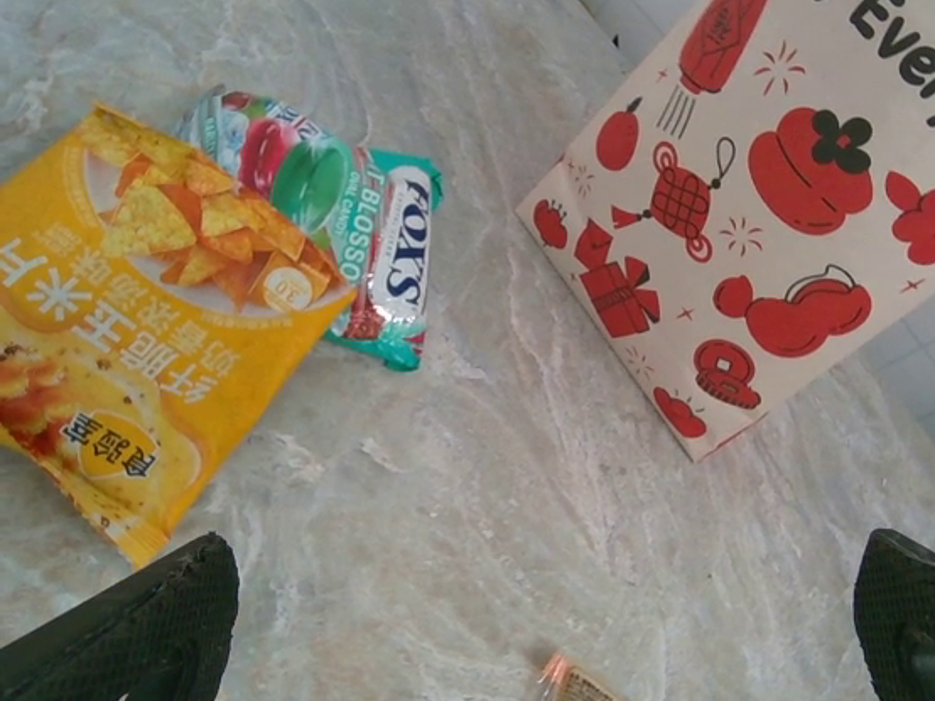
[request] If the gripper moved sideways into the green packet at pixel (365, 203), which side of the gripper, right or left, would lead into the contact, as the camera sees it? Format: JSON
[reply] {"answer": "left"}
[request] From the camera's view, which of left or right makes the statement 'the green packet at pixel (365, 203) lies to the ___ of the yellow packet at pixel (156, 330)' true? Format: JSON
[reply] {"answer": "right"}
